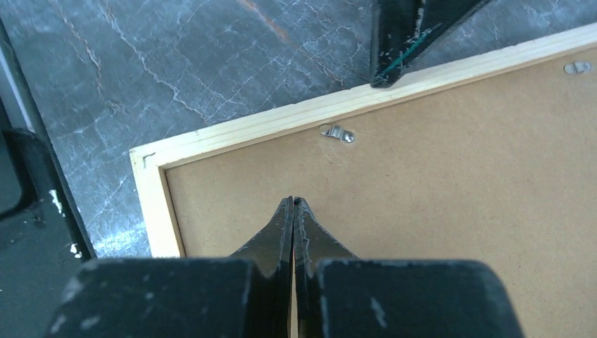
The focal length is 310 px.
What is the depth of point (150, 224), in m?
0.162
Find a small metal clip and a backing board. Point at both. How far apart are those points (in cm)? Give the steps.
Small metal clip: pixel (332, 130), depth ≈ 19.0 cm
Backing board: pixel (461, 181), depth ≈ 19.3 cm
Difference in the image plane ≈ 8.9 cm
Depth difference = 19.3 - 19.0 = 0.3 cm
Distance = √(difference in the image plane² + depth difference²) = √(8.9² + 0.3²) = 8.9 cm
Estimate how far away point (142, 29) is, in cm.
20.8
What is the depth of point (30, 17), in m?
0.203
